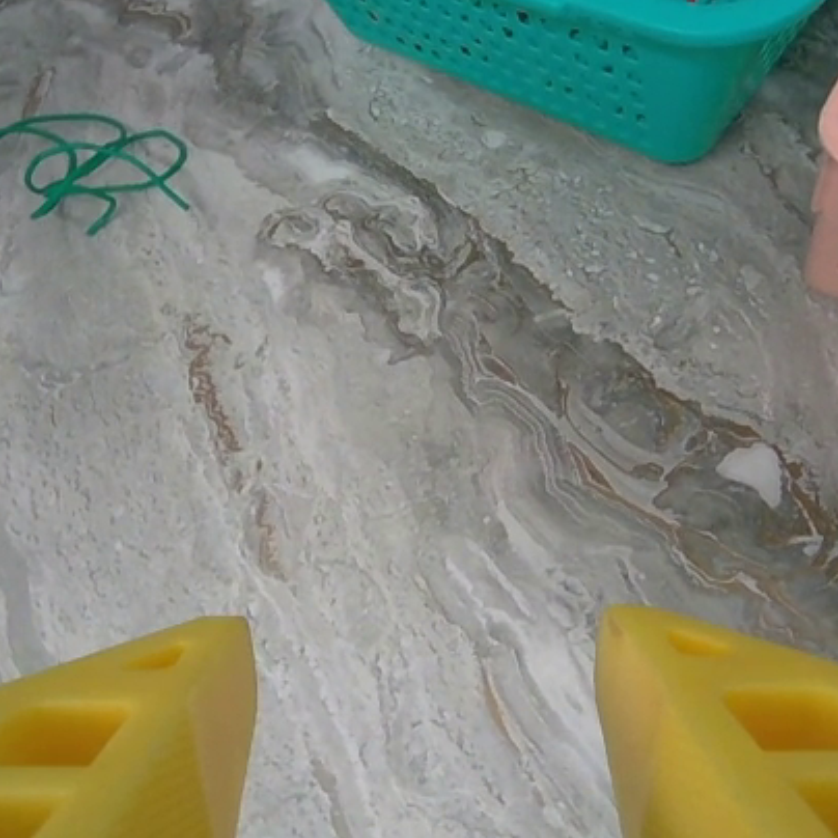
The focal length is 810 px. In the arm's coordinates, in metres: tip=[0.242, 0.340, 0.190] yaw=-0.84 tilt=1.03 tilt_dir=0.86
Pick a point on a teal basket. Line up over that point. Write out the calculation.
Teal basket: pixel (579, 54)
Spot straight below the gripper: (551, 775)
Gap right in the picture ~ 0.040 m
Gap up in the picture ~ 0.218 m
Picture right, in the arm's axes = (cos(yaw), sin(yaw)) = (cos(-0.84), sin(-0.84)) = (0.667, -0.745)
Picture up, in the arm's axes = (-sin(yaw), cos(yaw)) = (0.745, 0.667)
Move = gap right * picture right + gap up * picture up = 0.040 * (0.667, -0.745) + 0.218 * (0.745, 0.667) = (0.189, 0.116) m
New position = tip + move = (0.242, 0.340) + (0.189, 0.116) = (0.431, 0.456) m
Distance to move = sqrt(0.189**2 + 0.116**2) = 0.222 m
Lined up before the move (within 0.02 m)? 0.222 >= 0.02, so no
